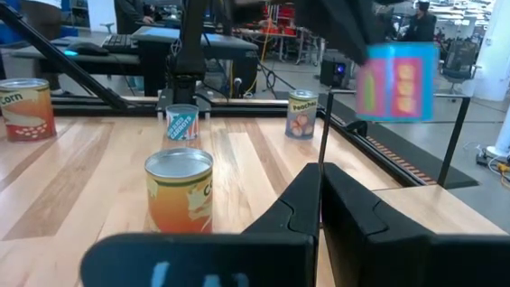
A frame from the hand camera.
How wide is the pale-blue can from the gripper's point of view, in meters? Answer in JSON.
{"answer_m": 0.056}
